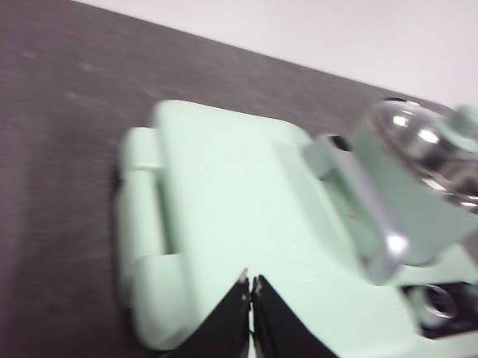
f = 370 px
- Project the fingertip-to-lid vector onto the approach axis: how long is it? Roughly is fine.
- ~24 cm
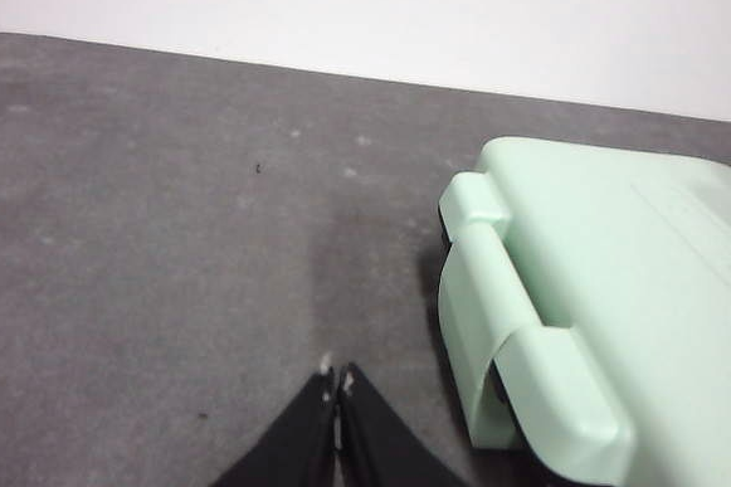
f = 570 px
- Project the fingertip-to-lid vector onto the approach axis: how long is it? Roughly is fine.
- ~13 cm
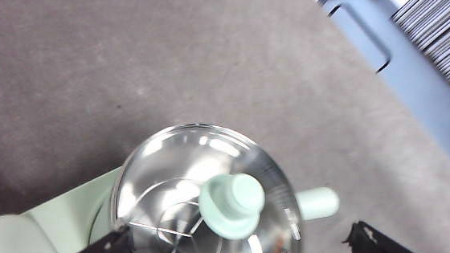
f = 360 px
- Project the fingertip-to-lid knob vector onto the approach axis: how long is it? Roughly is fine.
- ~11 cm
